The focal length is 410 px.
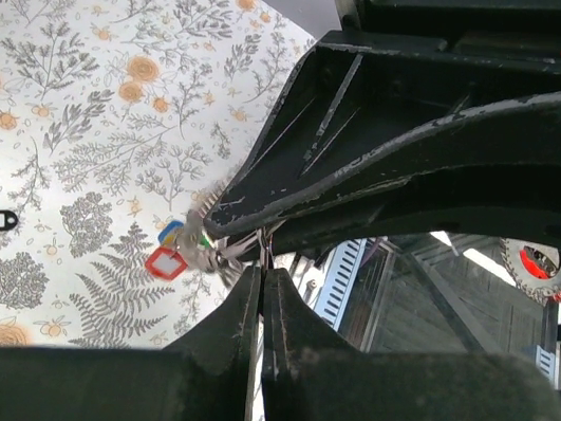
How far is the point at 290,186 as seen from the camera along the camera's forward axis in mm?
134

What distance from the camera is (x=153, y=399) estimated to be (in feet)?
0.10

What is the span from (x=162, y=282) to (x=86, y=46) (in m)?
0.32

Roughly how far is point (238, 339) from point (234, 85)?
549 millimetres

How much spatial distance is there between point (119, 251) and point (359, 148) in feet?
1.23

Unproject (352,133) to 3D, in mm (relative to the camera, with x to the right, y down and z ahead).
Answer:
(24, -25, 138)

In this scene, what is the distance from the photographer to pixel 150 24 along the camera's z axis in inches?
22.27

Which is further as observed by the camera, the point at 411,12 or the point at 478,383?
the point at 411,12

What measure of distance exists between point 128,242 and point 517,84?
41.6 cm

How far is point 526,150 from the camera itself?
0.11 meters

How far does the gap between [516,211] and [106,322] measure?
39.5 cm

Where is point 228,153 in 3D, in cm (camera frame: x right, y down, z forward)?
(-6.8, -7.4, 54.2)

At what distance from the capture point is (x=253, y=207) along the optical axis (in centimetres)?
13.5

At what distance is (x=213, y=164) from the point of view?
0.53 m

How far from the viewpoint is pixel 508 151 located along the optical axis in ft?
0.37

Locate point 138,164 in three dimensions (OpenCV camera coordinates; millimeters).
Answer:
(-169, -54, 486)

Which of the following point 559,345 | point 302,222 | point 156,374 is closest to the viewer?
point 156,374

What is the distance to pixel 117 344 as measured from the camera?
0.41 m

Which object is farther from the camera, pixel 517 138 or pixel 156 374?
pixel 517 138

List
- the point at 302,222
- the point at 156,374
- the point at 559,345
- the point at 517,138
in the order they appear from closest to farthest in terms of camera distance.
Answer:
the point at 156,374, the point at 517,138, the point at 302,222, the point at 559,345

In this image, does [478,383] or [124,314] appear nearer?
[478,383]

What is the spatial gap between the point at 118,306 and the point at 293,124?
345mm

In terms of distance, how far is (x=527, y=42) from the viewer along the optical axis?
113mm
